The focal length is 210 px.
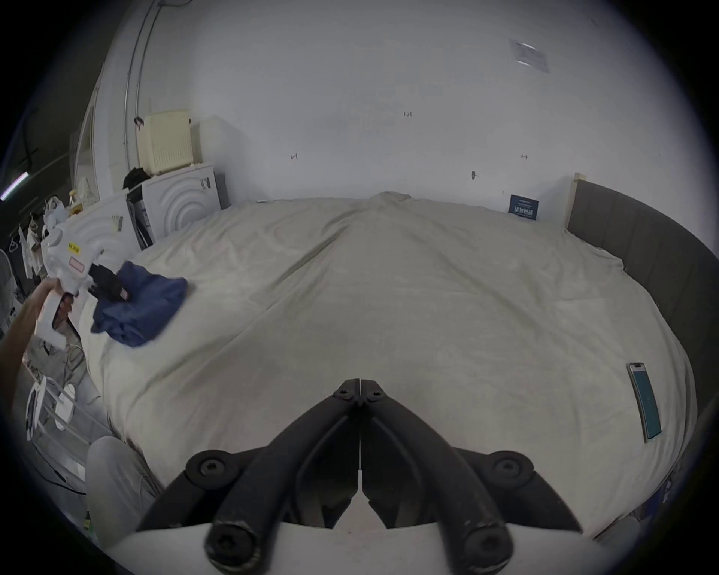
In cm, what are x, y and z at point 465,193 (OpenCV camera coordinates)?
(54.0, -47.8, 93.0)

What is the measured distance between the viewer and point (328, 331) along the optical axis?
28.4 cm

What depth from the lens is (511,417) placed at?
0.545 ft

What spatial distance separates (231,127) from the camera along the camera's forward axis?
1003 mm

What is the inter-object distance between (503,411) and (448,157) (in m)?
1.072

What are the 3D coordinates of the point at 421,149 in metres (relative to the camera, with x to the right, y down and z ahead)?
(0.306, -0.677, 0.876)

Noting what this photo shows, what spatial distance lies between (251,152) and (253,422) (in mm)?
1485

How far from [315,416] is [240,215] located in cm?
99.2

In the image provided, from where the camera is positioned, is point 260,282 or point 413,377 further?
point 260,282

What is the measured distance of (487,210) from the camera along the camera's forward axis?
847mm

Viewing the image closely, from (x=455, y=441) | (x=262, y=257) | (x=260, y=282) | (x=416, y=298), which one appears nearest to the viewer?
(x=455, y=441)

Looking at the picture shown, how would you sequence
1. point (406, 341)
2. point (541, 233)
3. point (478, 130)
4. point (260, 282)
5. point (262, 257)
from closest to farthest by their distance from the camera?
point (406, 341) < point (260, 282) < point (262, 257) < point (541, 233) < point (478, 130)

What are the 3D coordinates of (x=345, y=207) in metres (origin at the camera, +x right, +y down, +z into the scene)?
(-0.053, -0.312, 0.794)

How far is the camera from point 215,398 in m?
0.189

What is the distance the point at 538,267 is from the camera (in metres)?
0.402

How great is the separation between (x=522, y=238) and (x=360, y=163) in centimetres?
84.5

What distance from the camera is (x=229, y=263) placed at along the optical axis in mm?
447

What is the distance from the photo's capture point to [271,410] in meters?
0.188

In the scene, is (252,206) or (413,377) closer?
(413,377)

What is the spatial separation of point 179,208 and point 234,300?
1.117m

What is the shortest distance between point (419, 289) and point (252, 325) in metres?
0.273

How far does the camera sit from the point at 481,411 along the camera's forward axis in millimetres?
181

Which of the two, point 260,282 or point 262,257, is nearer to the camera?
point 260,282
